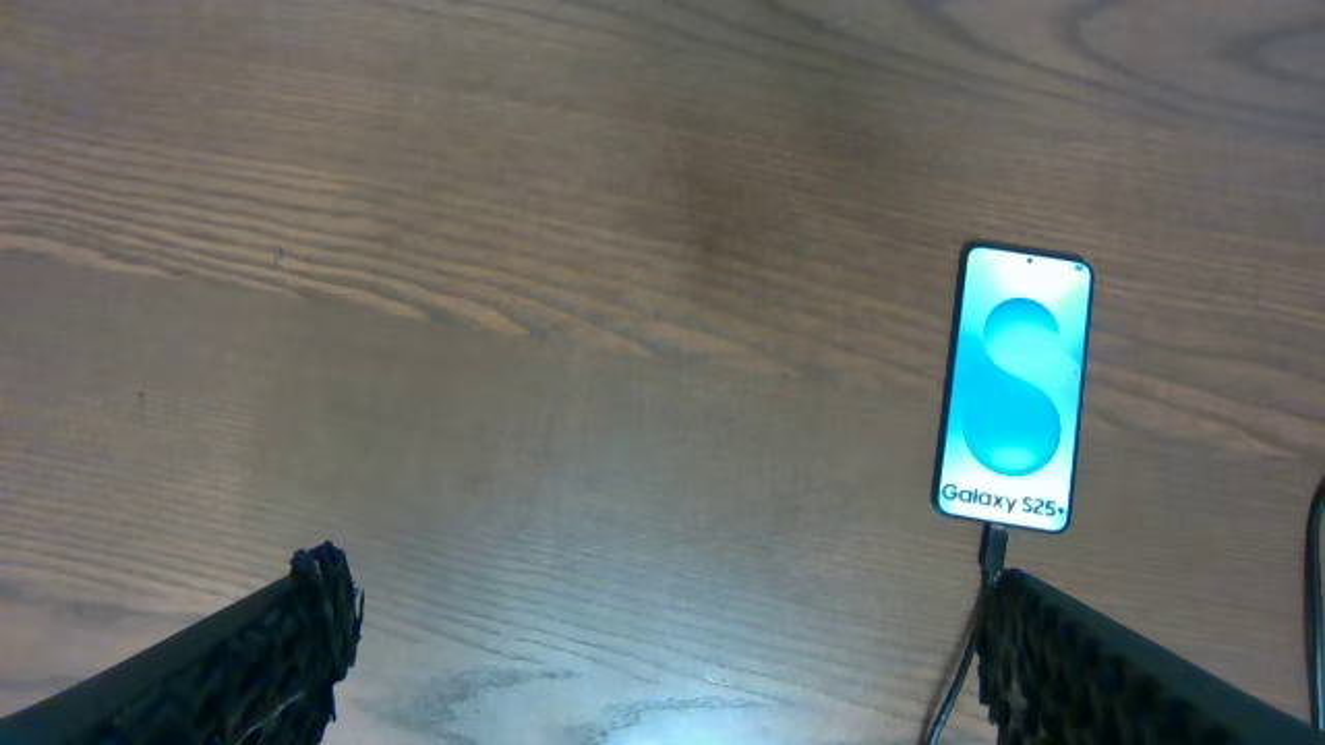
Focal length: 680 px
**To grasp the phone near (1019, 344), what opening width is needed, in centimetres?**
7.4 centimetres

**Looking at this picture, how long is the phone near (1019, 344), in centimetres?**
15.6 centimetres

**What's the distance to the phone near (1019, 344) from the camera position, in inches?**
15.0 inches

